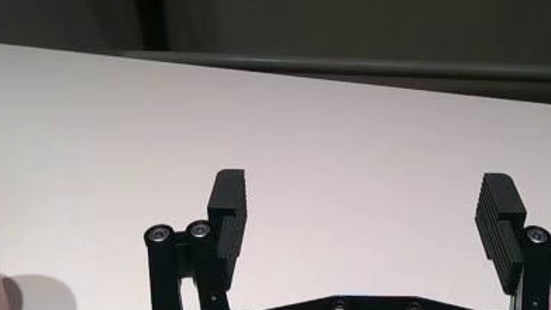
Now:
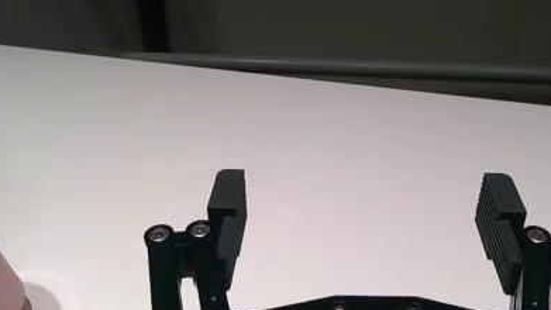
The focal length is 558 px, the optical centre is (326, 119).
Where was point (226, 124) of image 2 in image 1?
[225, 123]
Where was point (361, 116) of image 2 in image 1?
[361, 114]
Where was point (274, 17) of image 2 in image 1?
[273, 16]
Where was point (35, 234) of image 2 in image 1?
[34, 233]
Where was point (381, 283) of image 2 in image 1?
[381, 282]
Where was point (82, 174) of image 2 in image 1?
[81, 172]
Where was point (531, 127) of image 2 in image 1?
[532, 125]
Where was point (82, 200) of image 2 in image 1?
[80, 199]
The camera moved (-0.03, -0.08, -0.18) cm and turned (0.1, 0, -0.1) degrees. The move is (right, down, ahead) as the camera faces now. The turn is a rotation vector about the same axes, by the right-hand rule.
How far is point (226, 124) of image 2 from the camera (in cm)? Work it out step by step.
In image 1: (225, 123)
Lens distortion: small
With the camera's turn undone = (225, 123) rotated by (-0.1, 0, 0.1) degrees = (225, 124)
Shift in x = 225 - 226 = -1 px, too small to triangulate
Depth by eye ≈ 41.7 cm
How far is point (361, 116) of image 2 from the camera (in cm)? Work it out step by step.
In image 1: (361, 114)
Lens distortion: small
With the camera's turn undone = (361, 114) rotated by (-0.1, 0, 0.1) degrees = (361, 115)
Shift in y = 115 - 116 = -1 px, too small to triangulate
Depth by eye ≈ 42.6 cm
